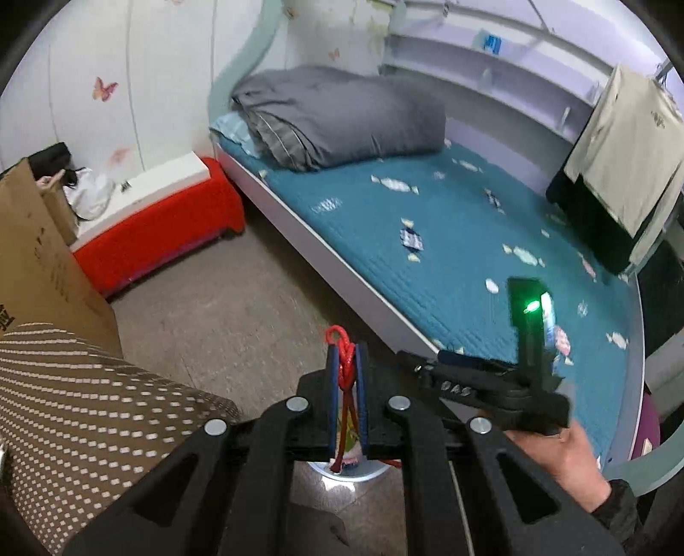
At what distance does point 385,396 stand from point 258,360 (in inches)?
33.66

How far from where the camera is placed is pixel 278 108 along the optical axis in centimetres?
73.7

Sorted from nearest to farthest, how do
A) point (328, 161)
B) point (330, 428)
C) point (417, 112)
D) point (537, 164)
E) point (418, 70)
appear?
point (330, 428) < point (328, 161) < point (417, 112) < point (537, 164) < point (418, 70)

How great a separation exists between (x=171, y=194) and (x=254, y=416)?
88.7 centimetres

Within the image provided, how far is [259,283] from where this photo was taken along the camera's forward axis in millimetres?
1057

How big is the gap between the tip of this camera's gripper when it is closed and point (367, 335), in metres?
0.845

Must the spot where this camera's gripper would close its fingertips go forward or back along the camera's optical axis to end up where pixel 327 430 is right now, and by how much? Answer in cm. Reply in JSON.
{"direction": "back", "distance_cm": 6.1}

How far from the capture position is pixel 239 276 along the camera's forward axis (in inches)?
41.94

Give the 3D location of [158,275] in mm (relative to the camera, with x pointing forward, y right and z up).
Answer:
(1008, -863, 47)

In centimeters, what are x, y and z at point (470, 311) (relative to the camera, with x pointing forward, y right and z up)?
(54.0, 28.5, -5.7)

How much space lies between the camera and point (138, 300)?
90.9 centimetres

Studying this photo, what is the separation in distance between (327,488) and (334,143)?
108.9cm

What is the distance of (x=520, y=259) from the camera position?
69.1 cm

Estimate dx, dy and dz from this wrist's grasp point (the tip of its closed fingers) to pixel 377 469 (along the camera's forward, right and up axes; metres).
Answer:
(0.336, 0.074, -0.365)

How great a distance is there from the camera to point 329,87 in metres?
0.811

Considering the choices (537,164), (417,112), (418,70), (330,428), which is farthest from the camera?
(418,70)

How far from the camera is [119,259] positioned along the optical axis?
77.6 cm

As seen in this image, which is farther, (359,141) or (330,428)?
(359,141)

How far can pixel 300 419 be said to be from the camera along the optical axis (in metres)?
0.072

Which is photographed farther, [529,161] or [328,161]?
[529,161]

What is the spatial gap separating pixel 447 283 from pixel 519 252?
37.0 cm

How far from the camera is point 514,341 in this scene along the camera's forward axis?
0.496 m

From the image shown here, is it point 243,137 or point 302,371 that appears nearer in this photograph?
point 302,371

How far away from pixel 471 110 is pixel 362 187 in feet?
3.265

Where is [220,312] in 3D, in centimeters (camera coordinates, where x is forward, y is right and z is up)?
(94.5, -48.1, -10.6)

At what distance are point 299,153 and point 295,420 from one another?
32.78 inches

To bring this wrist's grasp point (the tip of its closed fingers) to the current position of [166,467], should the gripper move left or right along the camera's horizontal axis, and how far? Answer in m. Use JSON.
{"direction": "left", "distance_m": 0.044}
